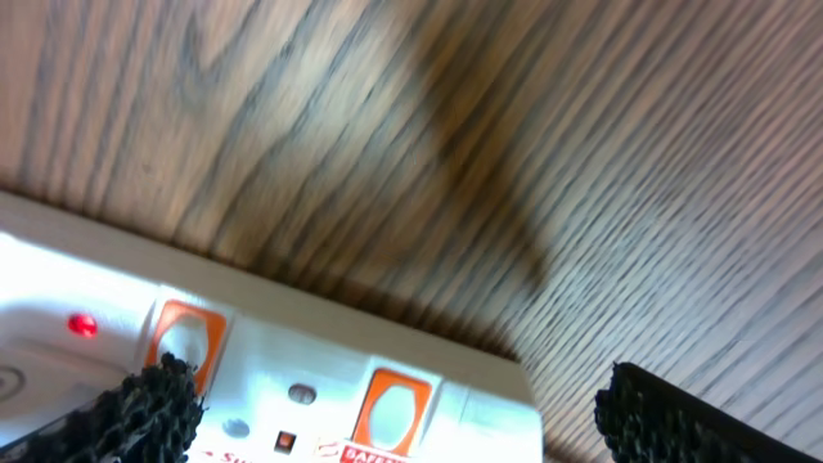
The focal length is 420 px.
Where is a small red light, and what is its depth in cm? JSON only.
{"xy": [81, 322], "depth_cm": 9.9}
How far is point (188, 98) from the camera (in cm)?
10.4
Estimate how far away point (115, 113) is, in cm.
10.5
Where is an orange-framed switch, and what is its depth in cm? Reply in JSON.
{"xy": [395, 387], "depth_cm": 10.7}
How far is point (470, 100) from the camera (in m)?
0.102
